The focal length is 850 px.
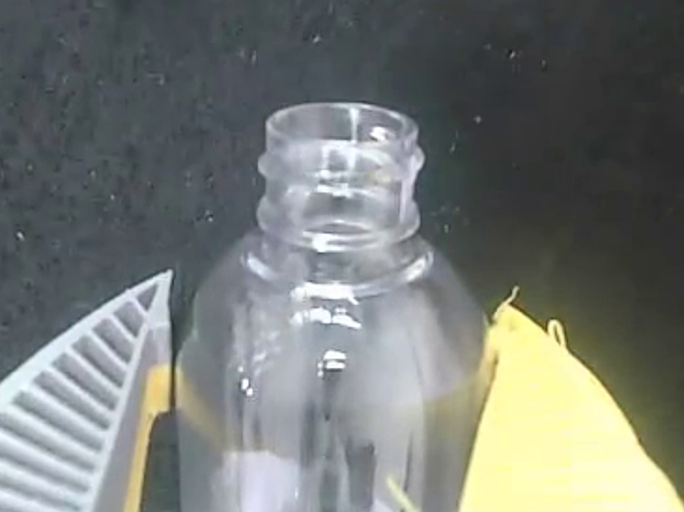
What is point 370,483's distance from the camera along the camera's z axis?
4.35 inches

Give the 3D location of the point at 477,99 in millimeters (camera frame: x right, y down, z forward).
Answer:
(24, -28, 151)

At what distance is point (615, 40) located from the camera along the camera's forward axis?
149 millimetres

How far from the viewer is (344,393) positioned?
0.108 metres

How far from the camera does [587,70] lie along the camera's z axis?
0.151 meters

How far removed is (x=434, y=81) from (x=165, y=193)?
0.170 ft

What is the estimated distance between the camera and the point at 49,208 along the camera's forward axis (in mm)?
150

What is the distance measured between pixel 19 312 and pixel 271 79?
0.064 m

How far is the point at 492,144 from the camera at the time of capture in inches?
6.06

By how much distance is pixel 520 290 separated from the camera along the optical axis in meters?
0.165

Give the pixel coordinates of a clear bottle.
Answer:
(337, 398)

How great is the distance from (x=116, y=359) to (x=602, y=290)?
9.7 centimetres

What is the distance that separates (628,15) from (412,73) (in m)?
0.038

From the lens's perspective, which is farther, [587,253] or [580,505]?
[587,253]

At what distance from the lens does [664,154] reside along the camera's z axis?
6.21 inches

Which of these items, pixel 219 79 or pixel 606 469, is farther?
pixel 219 79

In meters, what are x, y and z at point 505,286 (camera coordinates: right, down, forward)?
(0.031, 0.006, 0.164)
